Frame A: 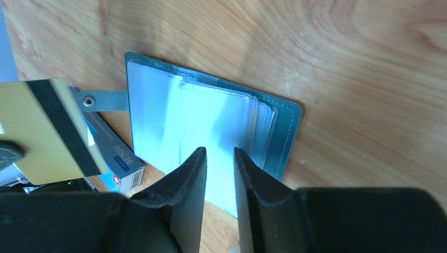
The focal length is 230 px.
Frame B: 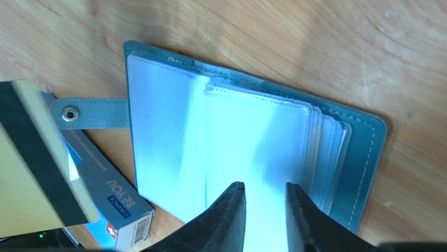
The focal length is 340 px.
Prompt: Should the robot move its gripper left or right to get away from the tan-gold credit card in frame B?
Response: right

